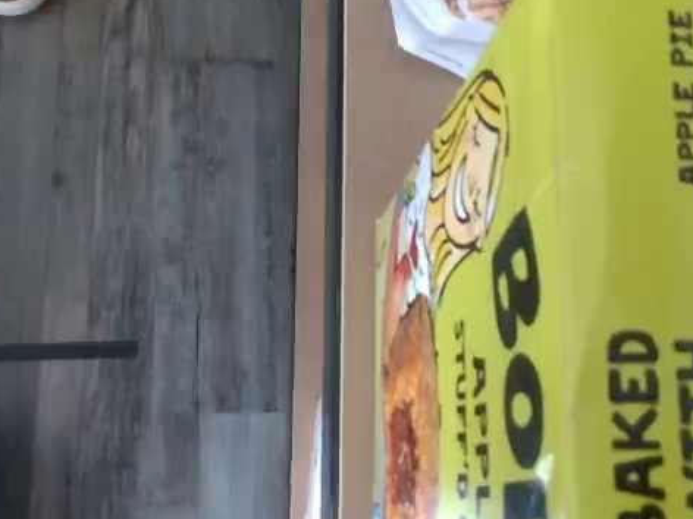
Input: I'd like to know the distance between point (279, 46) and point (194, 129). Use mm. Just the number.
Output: 150
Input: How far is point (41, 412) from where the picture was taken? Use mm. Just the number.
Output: 965
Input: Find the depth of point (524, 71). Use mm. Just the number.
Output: 147
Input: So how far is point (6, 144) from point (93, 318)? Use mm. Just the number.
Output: 229
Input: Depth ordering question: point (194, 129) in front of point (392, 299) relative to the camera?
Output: No
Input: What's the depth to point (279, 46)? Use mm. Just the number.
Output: 1106
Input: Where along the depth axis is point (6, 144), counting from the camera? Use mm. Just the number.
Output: 1043
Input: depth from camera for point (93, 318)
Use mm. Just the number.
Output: 997
